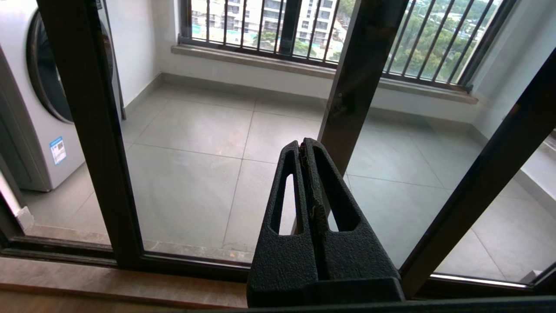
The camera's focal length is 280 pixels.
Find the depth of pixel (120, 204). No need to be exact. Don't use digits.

Seventy-seven centimetres

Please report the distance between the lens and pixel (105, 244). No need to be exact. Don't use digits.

Ninety-five centimetres

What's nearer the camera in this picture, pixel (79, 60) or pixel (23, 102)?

Pixel (79, 60)

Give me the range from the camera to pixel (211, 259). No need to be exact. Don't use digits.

Ninety-six centimetres

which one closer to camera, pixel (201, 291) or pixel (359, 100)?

Pixel (359, 100)

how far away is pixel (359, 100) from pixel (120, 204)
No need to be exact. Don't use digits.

Sixty-nine centimetres

